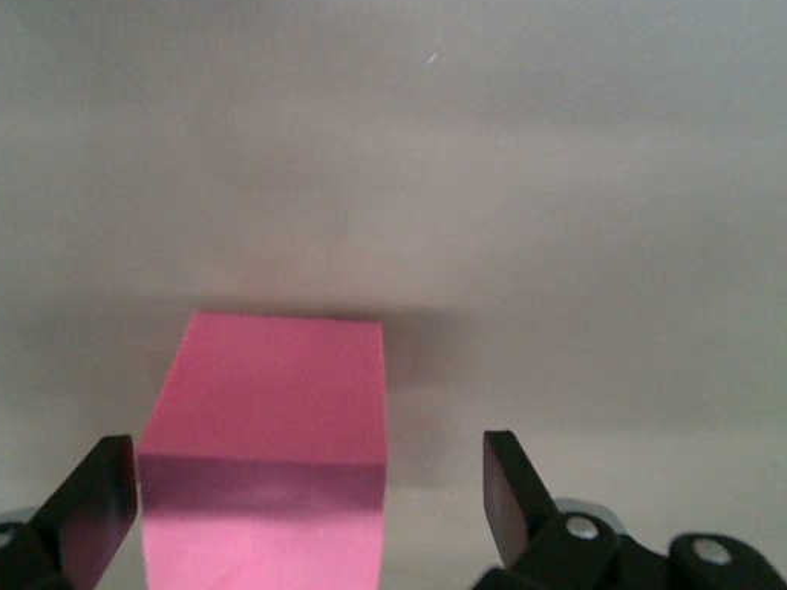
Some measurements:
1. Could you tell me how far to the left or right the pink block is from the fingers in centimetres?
left: 1.0 centimeters
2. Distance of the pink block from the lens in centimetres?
13.1 centimeters
